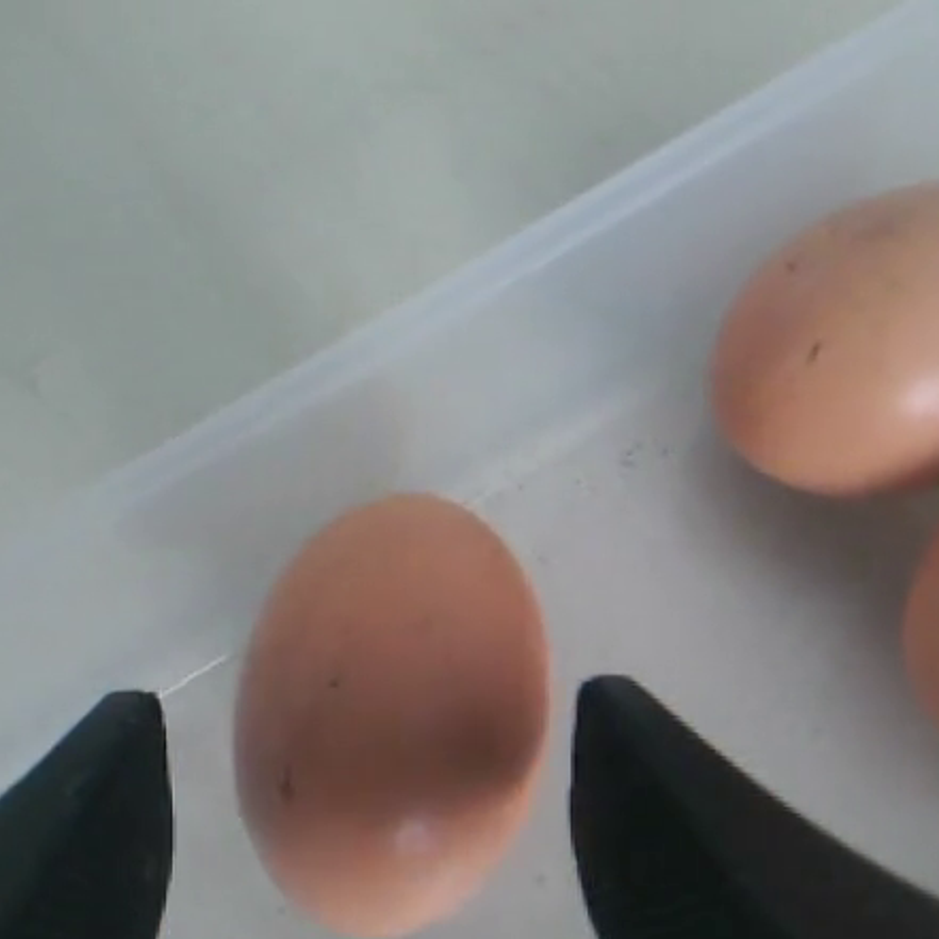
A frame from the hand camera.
The real width of the lone egg at 388,712 is roughly 1.5 in.
Judging from the image, the lone egg at 388,712 is about 2.2 in long.
The lone egg at 388,712 sits 4.8 in from the camera.
